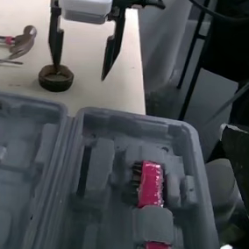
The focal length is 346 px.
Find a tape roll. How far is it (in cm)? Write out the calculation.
Position in the image: (54, 78)
Endpoints: (38, 78), (74, 78)
Span in pixels = 74 - 38 = 36 px
True span: about 4.1 cm
Depth = focal length * true span / span in pixels = 346 * 4.1 / 36 = 39.4 cm
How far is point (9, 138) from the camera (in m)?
0.31
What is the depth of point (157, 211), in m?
0.25
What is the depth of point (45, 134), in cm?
31.3
